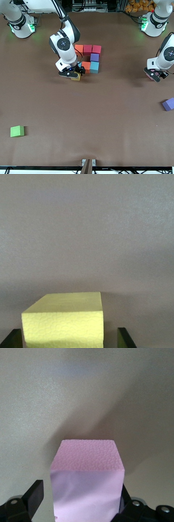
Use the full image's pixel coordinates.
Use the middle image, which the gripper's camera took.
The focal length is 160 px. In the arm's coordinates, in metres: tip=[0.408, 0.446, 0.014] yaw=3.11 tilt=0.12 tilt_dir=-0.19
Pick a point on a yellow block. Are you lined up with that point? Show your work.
Yellow block: pixel (65, 331)
Spot straight below the gripper: (70, 330)
Offset right in the picture ≈ 0.004 m
Offset up in the picture ≈ 0.022 m
Picture right, in the arm's axes = (cos(yaw), sin(yaw)) = (cos(3.11), sin(3.11)) = (-1.000, 0.032)
Picture up, in the arm's axes = (-sin(yaw), cos(yaw)) = (-0.032, -1.000)
Move = offset right × picture right + offset up × picture up = 0.004 × (-1.000, 0.032) + 0.022 × (-0.032, -1.000) = (-0.005, -0.022) m
New position = tip + move = (0.408, 0.446) + (-0.005, -0.022) = (0.403, 0.424) m
Distance to move = √((-0.005)² + (-0.022)²) = 0.023 m
Lined up (within 0.02 m)? 0.023 ≥ 0.02, so no
